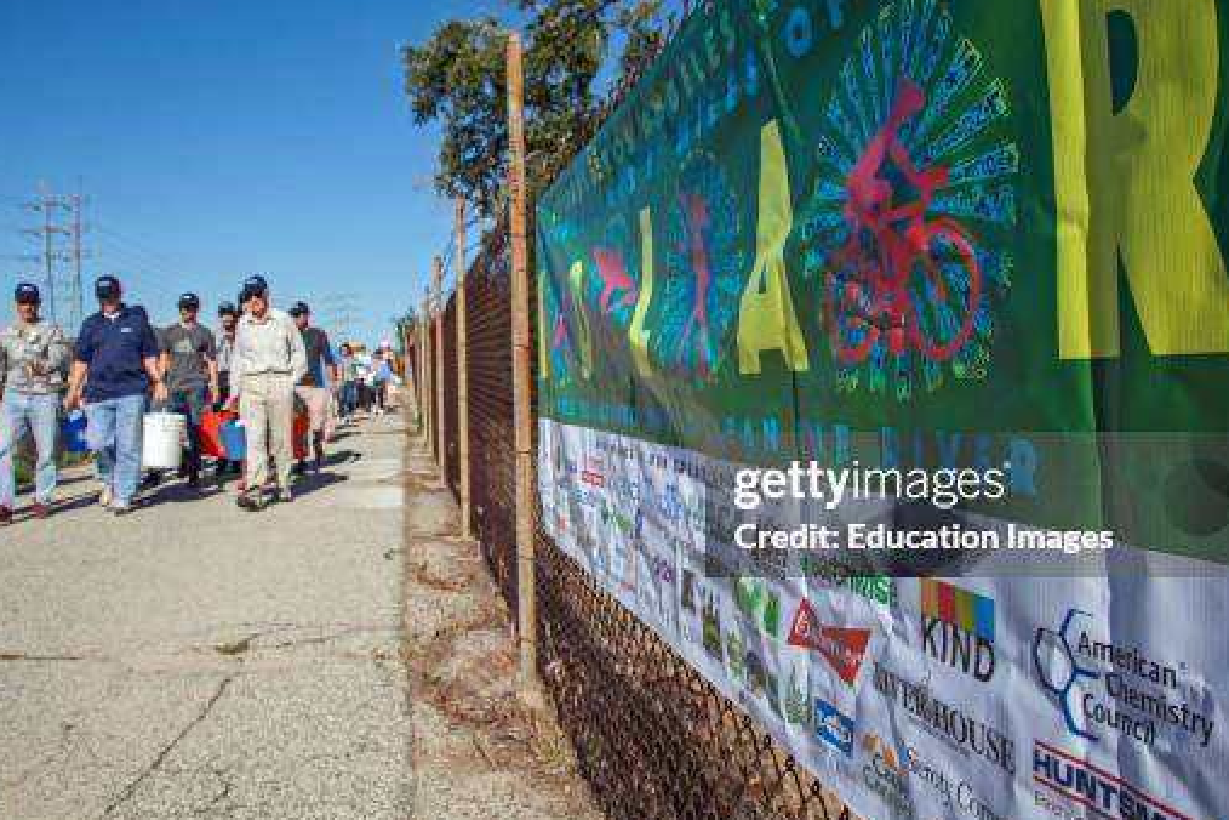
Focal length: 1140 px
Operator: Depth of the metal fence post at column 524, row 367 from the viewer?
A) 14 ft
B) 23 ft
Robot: A
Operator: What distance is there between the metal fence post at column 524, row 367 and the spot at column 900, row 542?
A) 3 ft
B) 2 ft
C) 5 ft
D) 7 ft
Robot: D
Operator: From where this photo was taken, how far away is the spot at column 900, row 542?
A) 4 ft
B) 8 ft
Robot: B
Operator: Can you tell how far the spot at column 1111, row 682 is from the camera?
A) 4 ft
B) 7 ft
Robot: B
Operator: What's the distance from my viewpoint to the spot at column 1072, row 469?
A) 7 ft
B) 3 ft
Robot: A
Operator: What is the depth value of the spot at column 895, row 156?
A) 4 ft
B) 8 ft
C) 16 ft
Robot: B
